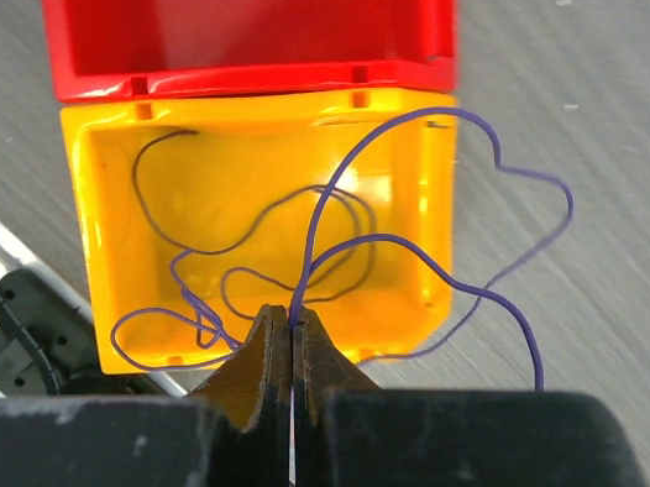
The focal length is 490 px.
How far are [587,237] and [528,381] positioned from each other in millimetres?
98

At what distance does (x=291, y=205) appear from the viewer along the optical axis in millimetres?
280

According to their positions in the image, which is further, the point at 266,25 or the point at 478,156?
the point at 478,156

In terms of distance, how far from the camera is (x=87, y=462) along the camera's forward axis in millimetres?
30

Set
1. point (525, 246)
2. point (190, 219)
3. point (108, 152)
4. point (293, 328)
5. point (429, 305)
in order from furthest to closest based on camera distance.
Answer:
point (525, 246), point (190, 219), point (429, 305), point (108, 152), point (293, 328)

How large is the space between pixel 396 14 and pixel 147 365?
0.712 ft

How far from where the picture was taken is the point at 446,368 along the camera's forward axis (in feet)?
1.019

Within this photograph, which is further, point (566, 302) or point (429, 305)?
point (566, 302)

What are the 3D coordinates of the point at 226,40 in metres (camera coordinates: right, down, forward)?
(-0.053, -0.109, 0.262)

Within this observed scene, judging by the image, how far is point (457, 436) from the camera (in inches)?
1.29

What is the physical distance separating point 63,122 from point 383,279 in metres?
0.186

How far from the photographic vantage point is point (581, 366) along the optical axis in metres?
0.317

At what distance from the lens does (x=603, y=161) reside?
0.292 metres

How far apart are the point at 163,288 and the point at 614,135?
27.7 centimetres

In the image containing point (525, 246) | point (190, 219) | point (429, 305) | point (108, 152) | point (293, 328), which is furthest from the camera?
point (525, 246)

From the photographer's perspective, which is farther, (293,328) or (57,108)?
(57,108)

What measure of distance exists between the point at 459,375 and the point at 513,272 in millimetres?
74

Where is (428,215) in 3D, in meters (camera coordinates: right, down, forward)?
(0.052, -0.014, 0.248)

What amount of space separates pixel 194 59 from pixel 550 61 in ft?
0.645

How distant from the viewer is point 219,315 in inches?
10.60

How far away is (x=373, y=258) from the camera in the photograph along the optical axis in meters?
0.290

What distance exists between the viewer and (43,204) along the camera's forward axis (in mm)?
272

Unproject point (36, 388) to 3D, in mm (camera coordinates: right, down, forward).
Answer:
(-183, 92, 293)
